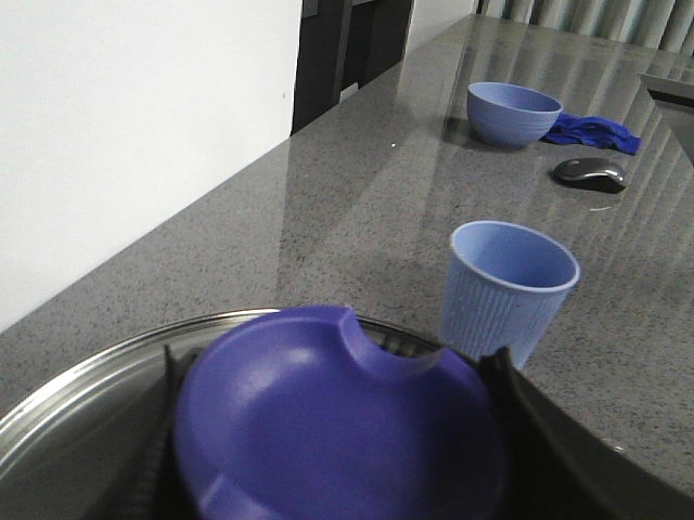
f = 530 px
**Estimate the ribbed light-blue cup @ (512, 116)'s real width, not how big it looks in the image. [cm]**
About 13.1 cm.

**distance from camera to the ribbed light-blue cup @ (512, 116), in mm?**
The camera is 782 mm from the ribbed light-blue cup @ (512, 116).

